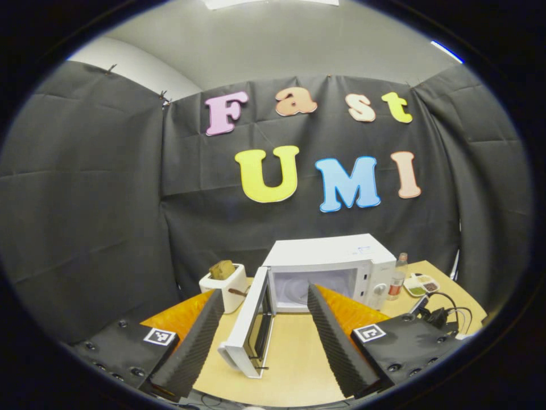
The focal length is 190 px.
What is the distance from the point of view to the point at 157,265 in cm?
81.9

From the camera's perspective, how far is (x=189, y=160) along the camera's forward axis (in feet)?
3.19

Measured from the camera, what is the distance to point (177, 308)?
0.09m

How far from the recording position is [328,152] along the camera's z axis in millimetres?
960

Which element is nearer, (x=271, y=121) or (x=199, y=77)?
(x=271, y=121)

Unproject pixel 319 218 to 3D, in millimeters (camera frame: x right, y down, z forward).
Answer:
(258, 82, 970)

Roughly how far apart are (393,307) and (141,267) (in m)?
1.20

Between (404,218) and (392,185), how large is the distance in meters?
0.24

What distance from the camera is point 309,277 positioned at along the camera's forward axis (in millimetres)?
752

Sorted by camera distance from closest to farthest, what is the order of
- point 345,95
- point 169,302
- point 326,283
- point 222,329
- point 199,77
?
point 222,329 → point 326,283 → point 169,302 → point 345,95 → point 199,77

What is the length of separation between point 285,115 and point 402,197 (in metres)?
0.90

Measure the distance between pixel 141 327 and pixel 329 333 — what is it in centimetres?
10.7

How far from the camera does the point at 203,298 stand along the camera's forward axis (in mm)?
117

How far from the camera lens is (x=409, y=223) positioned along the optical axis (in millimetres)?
885

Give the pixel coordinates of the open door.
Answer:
(253, 324)

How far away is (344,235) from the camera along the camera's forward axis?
0.96 metres

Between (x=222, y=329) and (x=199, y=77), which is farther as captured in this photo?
(x=199, y=77)

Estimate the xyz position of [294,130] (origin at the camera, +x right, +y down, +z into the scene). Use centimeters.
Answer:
(13.3, -49.5, 97.3)
